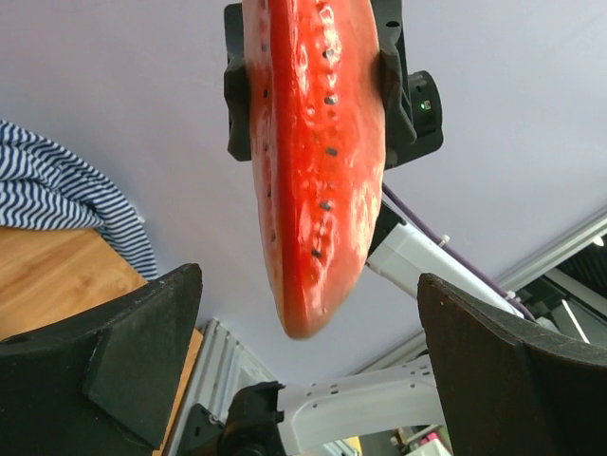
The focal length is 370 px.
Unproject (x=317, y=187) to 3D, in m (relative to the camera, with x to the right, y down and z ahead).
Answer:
(0.003, -0.016, 0.135)

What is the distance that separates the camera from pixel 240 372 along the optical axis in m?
0.689

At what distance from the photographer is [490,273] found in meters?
0.721

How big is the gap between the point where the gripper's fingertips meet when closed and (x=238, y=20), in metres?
0.173

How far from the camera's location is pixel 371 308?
745 mm

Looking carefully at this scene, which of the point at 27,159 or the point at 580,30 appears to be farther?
the point at 580,30

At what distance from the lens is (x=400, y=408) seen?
39.3cm

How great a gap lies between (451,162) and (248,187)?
1.170 ft

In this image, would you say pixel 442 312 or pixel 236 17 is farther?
pixel 236 17

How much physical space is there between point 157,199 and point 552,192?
710 millimetres

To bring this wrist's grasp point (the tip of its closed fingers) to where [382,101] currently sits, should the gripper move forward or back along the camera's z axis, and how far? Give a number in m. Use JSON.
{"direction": "forward", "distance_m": 0.019}

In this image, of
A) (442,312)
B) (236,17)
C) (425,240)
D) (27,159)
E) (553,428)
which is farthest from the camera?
(27,159)

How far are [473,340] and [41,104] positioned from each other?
2.331ft

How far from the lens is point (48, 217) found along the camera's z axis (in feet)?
1.620

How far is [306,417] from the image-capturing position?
396mm

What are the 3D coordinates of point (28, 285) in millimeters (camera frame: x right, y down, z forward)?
(-325, 63, 424)

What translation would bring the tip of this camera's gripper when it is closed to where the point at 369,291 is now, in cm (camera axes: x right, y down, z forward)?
(11.9, 9.9, 58.2)

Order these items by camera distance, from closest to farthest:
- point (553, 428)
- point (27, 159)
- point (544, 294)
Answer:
1. point (553, 428)
2. point (27, 159)
3. point (544, 294)

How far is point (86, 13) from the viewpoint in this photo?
54.5 centimetres

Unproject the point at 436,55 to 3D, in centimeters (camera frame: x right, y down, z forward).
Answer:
(20.1, -27.6, 57.9)

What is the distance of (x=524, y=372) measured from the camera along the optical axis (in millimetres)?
74

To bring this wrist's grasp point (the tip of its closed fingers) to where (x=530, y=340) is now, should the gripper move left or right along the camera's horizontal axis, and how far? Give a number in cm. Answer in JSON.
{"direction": "right", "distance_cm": 4.9}

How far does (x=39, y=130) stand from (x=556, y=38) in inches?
33.03

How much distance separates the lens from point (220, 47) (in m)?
0.572

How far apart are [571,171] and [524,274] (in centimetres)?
20.4

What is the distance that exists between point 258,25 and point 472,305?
0.116 meters

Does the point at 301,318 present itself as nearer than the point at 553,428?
No
